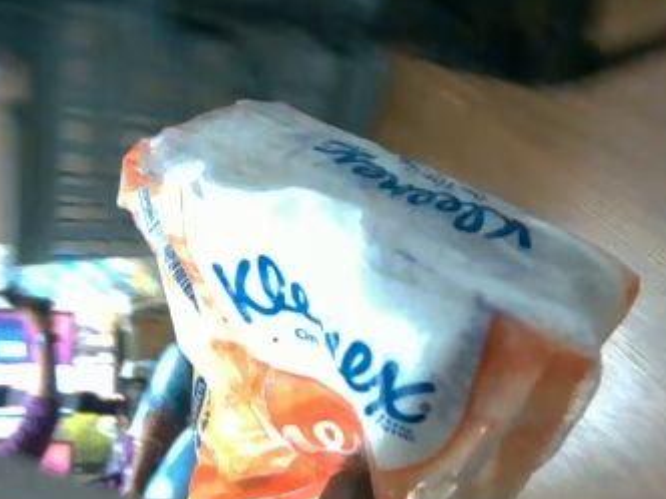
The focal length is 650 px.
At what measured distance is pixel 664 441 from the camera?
266 mm

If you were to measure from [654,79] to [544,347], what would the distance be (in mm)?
265

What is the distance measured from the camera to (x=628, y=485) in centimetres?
28.3

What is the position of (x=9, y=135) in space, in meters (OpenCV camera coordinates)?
(-0.228, -0.081, 0.489)

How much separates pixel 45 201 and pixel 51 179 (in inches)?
0.86

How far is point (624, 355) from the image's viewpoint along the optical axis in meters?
0.290

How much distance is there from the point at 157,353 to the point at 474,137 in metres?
2.223

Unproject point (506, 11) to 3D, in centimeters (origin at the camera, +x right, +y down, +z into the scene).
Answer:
(6.2, -8.5, 22.8)

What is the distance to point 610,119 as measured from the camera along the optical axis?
310 mm

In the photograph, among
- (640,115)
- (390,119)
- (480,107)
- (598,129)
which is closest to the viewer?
(640,115)

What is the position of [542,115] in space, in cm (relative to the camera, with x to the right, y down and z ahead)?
(11.9, -7.6, 36.1)

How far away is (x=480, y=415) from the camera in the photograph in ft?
0.235

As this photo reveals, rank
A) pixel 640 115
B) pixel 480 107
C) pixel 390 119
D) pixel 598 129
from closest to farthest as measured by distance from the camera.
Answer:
1. pixel 640 115
2. pixel 598 129
3. pixel 480 107
4. pixel 390 119

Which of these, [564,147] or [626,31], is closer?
[626,31]

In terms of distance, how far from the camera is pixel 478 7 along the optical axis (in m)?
0.234

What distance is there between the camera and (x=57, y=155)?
1.660 ft

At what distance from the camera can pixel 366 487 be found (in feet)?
0.278

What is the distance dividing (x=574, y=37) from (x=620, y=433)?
180 mm

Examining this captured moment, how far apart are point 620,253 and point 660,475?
102 mm

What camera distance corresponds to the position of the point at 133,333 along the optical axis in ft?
8.415

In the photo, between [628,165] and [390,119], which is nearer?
[628,165]

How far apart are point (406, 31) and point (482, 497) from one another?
211 millimetres

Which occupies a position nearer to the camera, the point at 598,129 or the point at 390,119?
the point at 598,129
